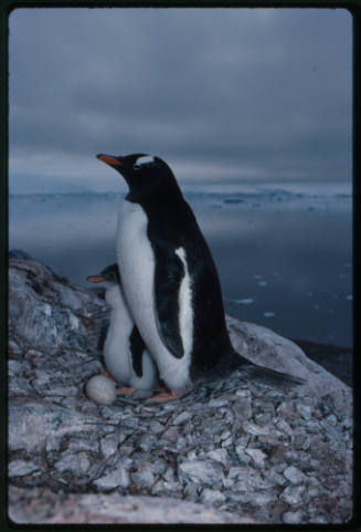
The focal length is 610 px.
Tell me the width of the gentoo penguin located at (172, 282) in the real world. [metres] Best guess: 0.278 metres.
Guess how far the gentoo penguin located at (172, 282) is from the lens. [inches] I'd say 68.9 inches.
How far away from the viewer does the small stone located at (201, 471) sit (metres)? The small stone located at (201, 471) sits about 1.465 metres away.
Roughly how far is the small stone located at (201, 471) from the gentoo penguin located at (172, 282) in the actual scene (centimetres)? About 53.7 centimetres apart.
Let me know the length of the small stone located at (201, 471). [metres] Roughly 0.108 metres at its longest.
